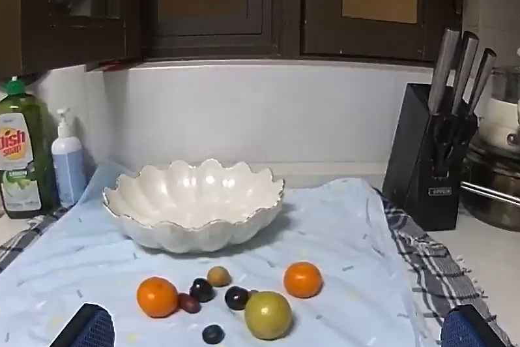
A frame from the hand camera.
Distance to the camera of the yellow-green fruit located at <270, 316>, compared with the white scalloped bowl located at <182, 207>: closer.
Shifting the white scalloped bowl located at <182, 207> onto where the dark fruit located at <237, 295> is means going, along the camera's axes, 4.7 inches to the right, 3.3 inches down and 9.9 inches back.
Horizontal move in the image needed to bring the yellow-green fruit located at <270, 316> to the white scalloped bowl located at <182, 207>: left.
